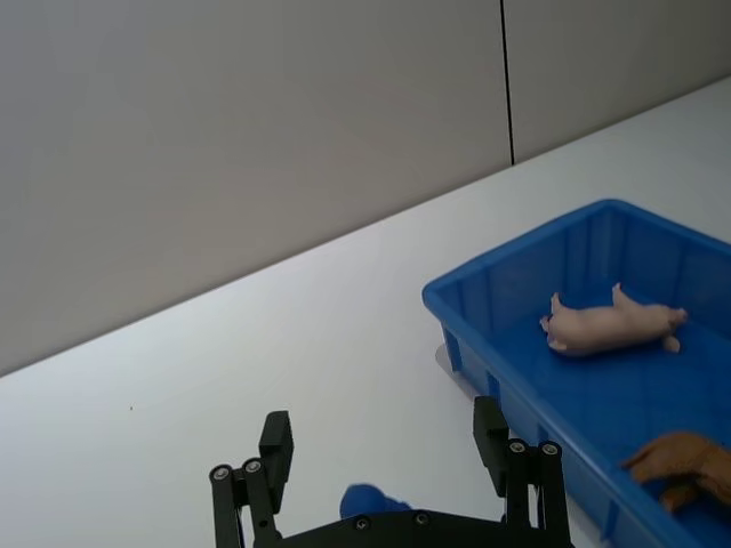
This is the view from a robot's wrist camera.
quick q: the spot at pixel (310, 130) farther from cam than the spot at pixel (147, 25)?
yes
Depth of the spot at pixel (99, 411) from the viewer?
39.0 cm
Please tell me the depth of the spot at pixel (27, 427) as seen from the camera.
39.2 cm
Range to the spot at pixel (272, 59)?
44.1 cm
Where along the depth axis is the spot at pixel (300, 349), counting from the camera?
39.9 cm
What's the range from the camera to the spot at pixel (5, 246)?
42.6 cm
